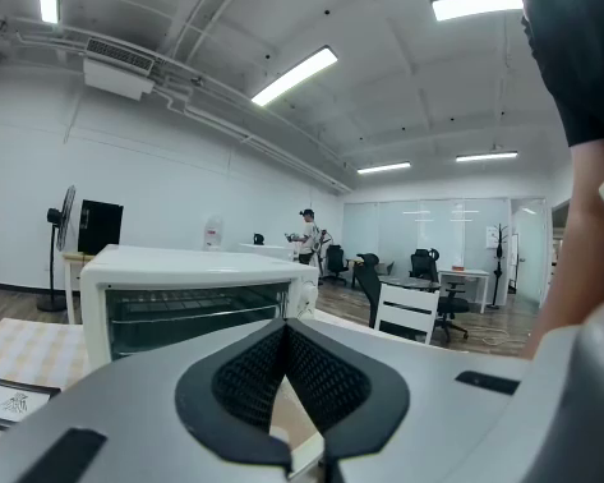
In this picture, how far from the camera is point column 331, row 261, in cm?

584.7 centimeters.

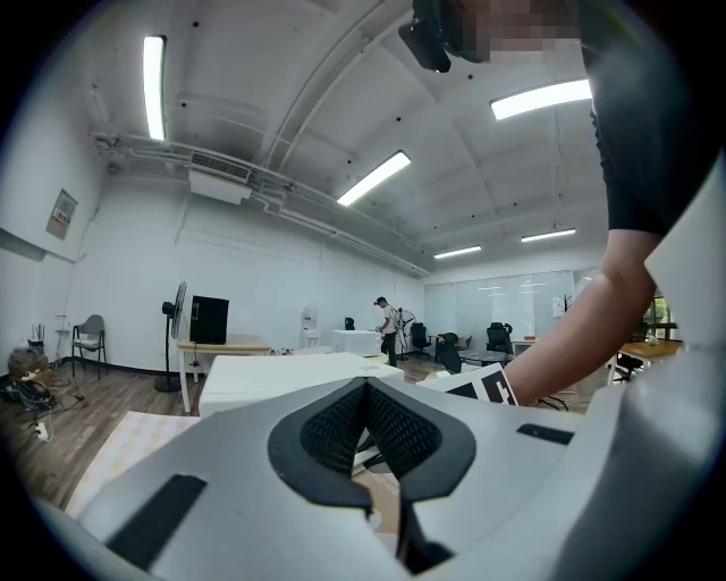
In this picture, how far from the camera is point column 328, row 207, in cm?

310.7 centimeters.

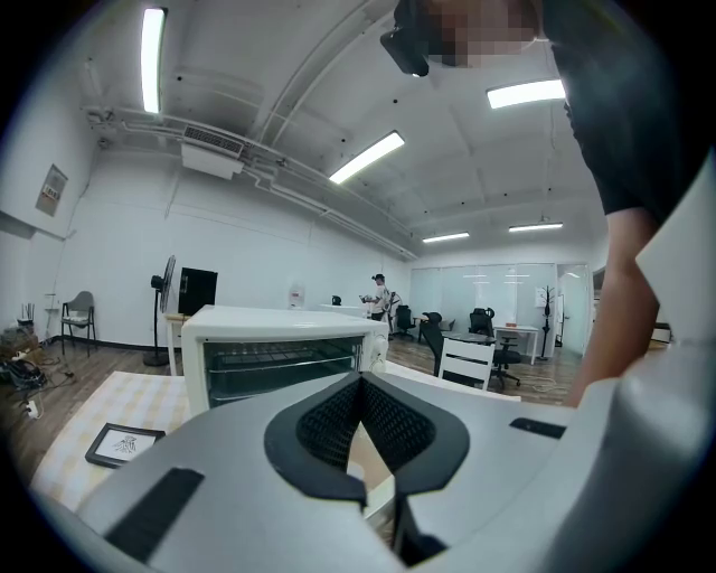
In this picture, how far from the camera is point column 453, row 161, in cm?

248.0 centimeters.

